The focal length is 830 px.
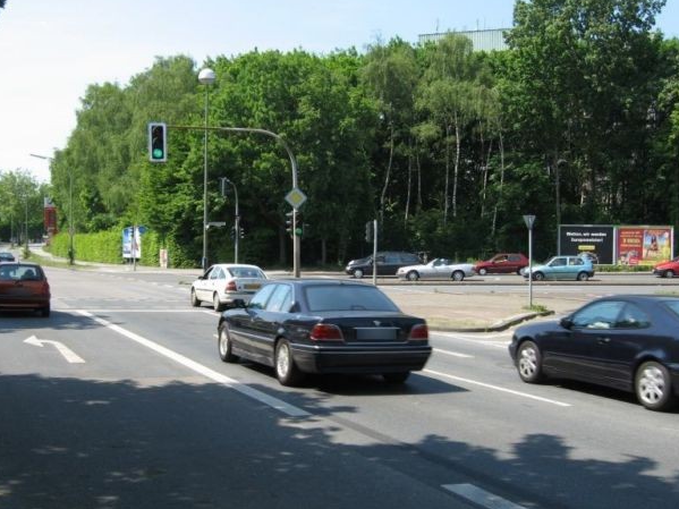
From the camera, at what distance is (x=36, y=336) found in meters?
17.2

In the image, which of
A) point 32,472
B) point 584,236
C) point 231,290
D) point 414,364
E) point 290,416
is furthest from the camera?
point 584,236

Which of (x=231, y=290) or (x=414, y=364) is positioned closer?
(x=414, y=364)

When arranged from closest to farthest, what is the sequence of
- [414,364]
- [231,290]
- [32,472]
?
[32,472] < [414,364] < [231,290]

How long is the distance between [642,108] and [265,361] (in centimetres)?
5690

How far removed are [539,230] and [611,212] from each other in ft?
22.0

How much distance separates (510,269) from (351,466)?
2017 inches

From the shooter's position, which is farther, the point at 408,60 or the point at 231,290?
the point at 408,60

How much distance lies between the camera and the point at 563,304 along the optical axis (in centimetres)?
2849

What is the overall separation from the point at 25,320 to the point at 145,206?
41958 mm

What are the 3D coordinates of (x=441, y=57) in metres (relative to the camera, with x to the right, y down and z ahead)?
(7.86, -15.21, 63.88)

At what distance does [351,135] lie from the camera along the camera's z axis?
5864cm

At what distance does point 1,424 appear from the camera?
8329mm

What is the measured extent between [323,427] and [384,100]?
57.5m

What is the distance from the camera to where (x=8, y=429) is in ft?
26.6

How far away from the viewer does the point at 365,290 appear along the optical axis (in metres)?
11.5

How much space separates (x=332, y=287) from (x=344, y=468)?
4831 mm

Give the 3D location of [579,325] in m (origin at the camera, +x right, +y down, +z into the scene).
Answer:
(3.15, 0.94, 10.89)

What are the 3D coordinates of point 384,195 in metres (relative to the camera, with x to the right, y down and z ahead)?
(3.78, -4.92, 69.12)

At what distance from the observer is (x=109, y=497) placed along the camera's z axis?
19.1 ft

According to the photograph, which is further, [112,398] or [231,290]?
[231,290]

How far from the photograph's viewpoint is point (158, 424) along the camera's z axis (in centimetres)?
837

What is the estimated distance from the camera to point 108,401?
9.65m
